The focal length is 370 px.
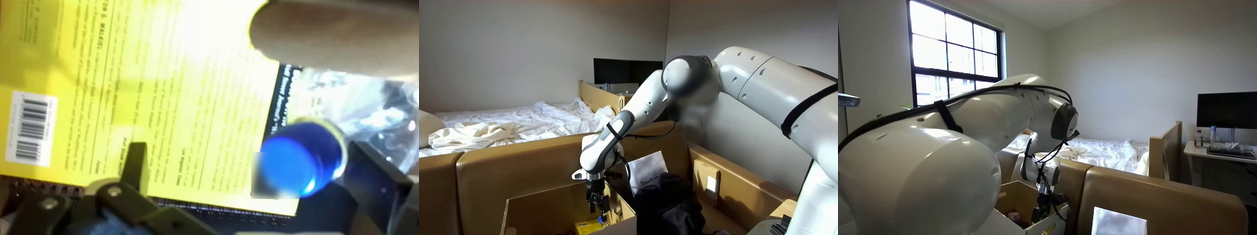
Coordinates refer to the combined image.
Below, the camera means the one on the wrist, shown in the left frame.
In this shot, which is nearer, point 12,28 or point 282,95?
point 12,28

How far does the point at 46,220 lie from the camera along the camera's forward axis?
0.316ft

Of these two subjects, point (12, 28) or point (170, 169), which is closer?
point (12, 28)

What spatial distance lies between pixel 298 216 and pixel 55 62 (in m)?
0.226

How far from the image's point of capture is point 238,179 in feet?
0.839

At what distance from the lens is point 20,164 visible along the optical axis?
23.3cm

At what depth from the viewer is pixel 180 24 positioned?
0.742ft

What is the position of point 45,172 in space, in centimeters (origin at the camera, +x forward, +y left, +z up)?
(23.7, 10.9, -3.7)

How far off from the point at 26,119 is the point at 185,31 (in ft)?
0.382

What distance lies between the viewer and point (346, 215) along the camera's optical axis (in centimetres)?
33.6

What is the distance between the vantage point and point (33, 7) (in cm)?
21.2

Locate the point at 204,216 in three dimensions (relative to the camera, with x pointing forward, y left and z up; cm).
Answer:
(26.2, 0.3, -7.1)

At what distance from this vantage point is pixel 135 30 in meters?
0.224

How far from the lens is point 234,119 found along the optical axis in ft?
0.809

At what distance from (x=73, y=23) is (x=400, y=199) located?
191 mm

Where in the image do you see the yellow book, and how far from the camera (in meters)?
(137, 78), 0.233 meters

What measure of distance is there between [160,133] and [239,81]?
0.206ft

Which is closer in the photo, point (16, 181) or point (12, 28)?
point (12, 28)
